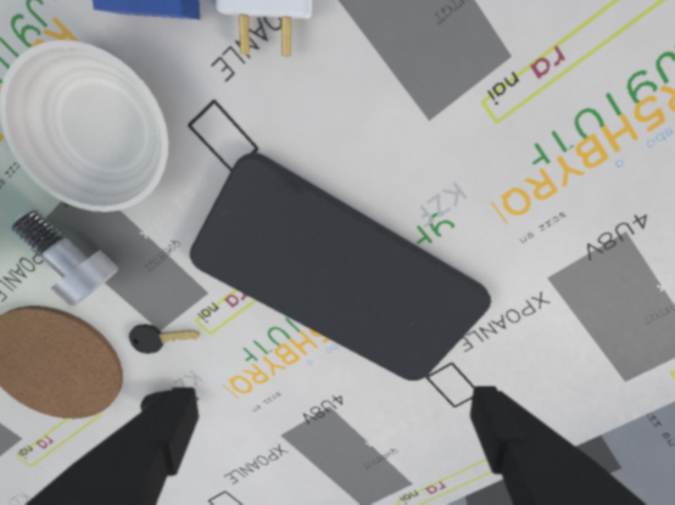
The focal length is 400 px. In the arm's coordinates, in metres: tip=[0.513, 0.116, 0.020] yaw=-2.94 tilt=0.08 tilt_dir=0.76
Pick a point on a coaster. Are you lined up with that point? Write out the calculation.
Coaster: pixel (53, 362)
Going straight down, the gripper lands at: (346, 244)
Error right in the image ≈ -0.194 m
Error up in the image ≈ -0.093 m
Image right, in the arm's axes = (cos(yaw), sin(yaw)) = (cos(-2.94), sin(-2.94)) = (-0.980, -0.200)
Image up, in the arm's axes = (-sin(yaw), cos(yaw)) = (0.200, -0.980)
Move = error right * image right + error up * image up = -0.194 * (-0.980, -0.200) + (-0.093) * (0.200, -0.980) = (0.172, 0.130) m
Goal = tip + move = (0.513, 0.116) + (0.172, 0.130) = (0.685, 0.246) m
Length of the move = sqrt(0.172^2 + 0.130^2) = 0.216 m
Lined up (within 0.02 m)? 0.216 >= 0.02, so no
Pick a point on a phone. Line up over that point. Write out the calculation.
Phone: pixel (335, 269)
Going straight down, the gripper lands at: (346, 244)
Error right in the image ≈ -0.006 m
Error up in the image ≈ -0.015 m
Image right, in the arm's axes = (cos(yaw), sin(yaw)) = (cos(-2.94), sin(-2.94)) = (-0.980, -0.200)
Image up, in the arm's axes = (-sin(yaw), cos(yaw)) = (0.200, -0.980)
Move = error right * image right + error up * image up = -0.006 * (-0.980, -0.200) + (-0.015) * (0.200, -0.980) = (0.003, 0.016) m
Goal = tip + move = (0.513, 0.116) + (0.003, 0.016) = (0.516, 0.132) m
Length of the move = sqrt(0.003^2 + 0.016^2) = 0.016 m
Lined up before moving (within 0.02 m)? 0.016 < 0.02, so yes
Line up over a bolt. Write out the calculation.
Bolt: pixel (63, 258)
Going straight down, the gripper lands at: (346, 244)
Error right in the image ≈ -0.151 m
Error up in the image ≈ -0.006 m
Image right, in the arm's axes = (cos(yaw), sin(yaw)) = (cos(-2.94), sin(-2.94)) = (-0.980, -0.200)
Image up, in the arm's axes = (-sin(yaw), cos(yaw)) = (0.200, -0.980)
Move = error right * image right + error up * image up = -0.151 * (-0.980, -0.200) + (-0.006) * (0.200, -0.980) = (0.147, 0.036) m
Goal = tip + move = (0.513, 0.116) + (0.147, 0.036) = (0.660, 0.152) m
Length of the move = sqrt(0.147^2 + 0.036^2) = 0.151 m
Lined up before moving (within 0.02 m)? 0.151 >= 0.02, so no
